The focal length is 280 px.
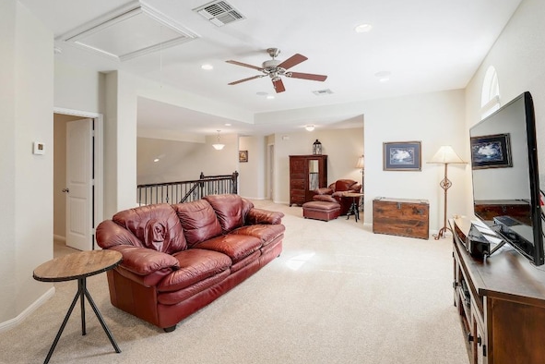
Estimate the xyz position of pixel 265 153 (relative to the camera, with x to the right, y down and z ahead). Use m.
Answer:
(-0.28, -1.05, 10.50)

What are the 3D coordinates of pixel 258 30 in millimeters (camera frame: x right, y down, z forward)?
(-145, -1575, 2924)

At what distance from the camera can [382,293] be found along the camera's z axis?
2900mm

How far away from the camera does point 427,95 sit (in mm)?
5313

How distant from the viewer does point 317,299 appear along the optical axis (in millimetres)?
2752

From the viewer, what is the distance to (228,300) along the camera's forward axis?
274 centimetres

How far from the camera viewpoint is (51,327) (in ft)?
7.53

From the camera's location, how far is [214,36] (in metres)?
3.05

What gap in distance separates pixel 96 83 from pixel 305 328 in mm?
4316

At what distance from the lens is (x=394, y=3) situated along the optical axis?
97.1 inches

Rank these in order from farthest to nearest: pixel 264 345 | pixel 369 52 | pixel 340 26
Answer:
1. pixel 369 52
2. pixel 340 26
3. pixel 264 345

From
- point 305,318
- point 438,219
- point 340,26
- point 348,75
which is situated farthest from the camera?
point 438,219

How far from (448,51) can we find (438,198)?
2.81 meters

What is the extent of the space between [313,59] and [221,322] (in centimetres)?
327

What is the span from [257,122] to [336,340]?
19.8 ft

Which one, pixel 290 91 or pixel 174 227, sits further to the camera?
pixel 290 91

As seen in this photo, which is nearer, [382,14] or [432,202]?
[382,14]

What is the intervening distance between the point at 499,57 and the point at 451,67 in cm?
101

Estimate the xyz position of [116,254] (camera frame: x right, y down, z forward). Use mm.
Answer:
(-1183, 551, 2095)

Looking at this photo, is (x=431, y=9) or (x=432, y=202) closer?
(x=431, y=9)

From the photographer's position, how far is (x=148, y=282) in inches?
83.7

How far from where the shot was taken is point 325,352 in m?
1.98

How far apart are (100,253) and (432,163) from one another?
5129 millimetres
